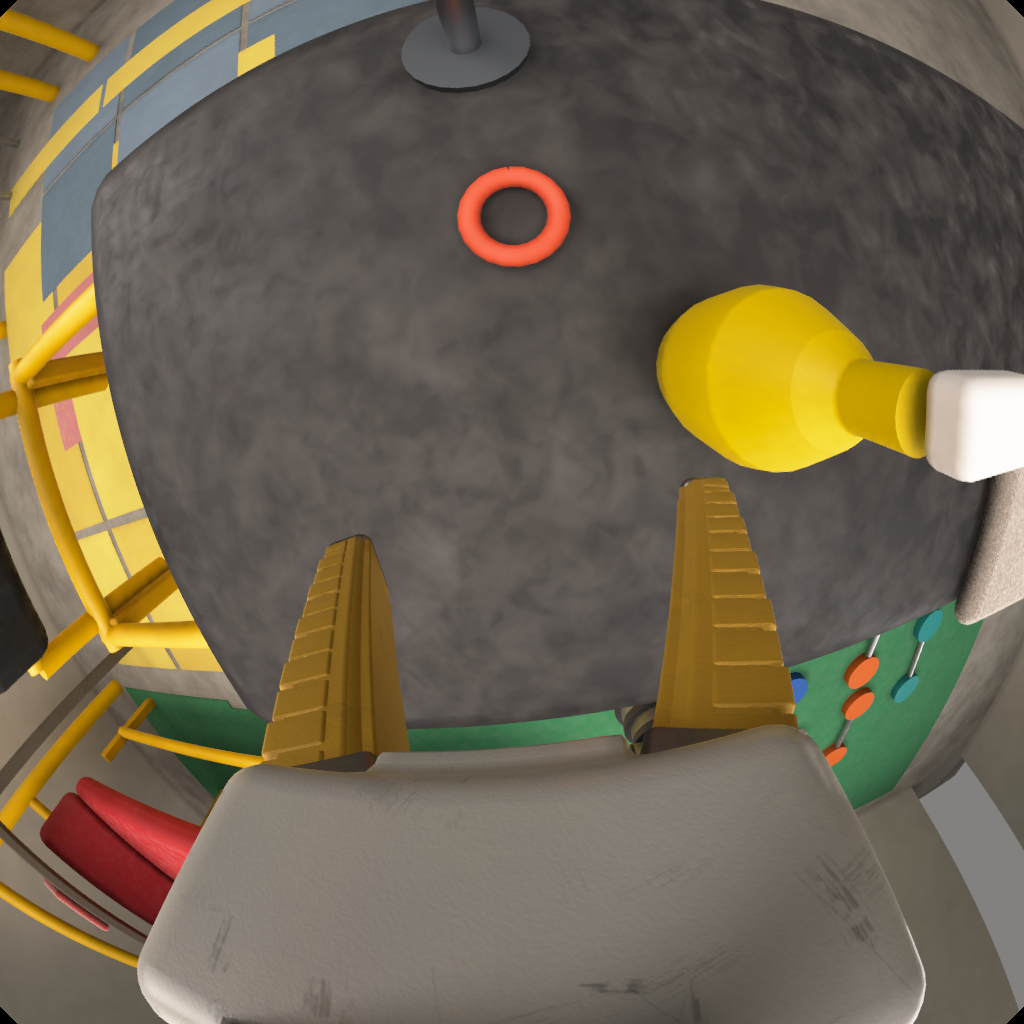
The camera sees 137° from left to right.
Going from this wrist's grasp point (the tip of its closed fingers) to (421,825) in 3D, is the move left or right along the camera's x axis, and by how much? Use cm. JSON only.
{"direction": "left", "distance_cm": 1.6}

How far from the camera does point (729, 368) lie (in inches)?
6.88

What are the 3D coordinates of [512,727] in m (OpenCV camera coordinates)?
(0.002, 0.815, 1.486)

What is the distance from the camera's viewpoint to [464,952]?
0.078 feet

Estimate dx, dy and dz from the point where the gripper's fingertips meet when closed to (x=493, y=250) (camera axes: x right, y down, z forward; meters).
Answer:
(-0.018, -0.183, 0.080)

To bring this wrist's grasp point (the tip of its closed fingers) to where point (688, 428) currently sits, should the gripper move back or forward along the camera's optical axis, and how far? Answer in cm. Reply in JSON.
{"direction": "forward", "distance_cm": 8.5}

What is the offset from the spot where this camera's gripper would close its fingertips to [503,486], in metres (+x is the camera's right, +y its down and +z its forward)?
(-0.012, -0.030, 0.155)

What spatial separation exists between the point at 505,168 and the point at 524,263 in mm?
73

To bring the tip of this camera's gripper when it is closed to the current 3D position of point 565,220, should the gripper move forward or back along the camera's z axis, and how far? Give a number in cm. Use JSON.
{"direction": "forward", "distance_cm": 7.1}

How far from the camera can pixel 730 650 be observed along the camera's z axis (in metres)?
0.07

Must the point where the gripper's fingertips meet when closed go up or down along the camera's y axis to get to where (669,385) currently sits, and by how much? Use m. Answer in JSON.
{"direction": "up", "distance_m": 0.088}

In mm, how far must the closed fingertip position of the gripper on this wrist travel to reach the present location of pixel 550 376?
165

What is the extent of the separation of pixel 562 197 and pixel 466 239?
2.82 inches

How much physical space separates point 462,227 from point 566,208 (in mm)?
71

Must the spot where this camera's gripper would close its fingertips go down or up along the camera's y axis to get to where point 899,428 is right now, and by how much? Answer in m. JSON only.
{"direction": "up", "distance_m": 0.038}

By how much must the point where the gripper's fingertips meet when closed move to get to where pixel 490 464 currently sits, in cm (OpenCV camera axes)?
(-2.2, -4.6, 15.0)

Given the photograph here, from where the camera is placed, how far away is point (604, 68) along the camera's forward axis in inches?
7.73

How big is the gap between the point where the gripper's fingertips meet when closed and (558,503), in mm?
162

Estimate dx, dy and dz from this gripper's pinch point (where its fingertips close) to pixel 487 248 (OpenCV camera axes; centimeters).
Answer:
(-2.2, -18.5, 7.9)

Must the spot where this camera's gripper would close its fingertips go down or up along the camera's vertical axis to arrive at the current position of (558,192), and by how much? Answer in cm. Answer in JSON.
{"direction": "up", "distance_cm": 22.4}
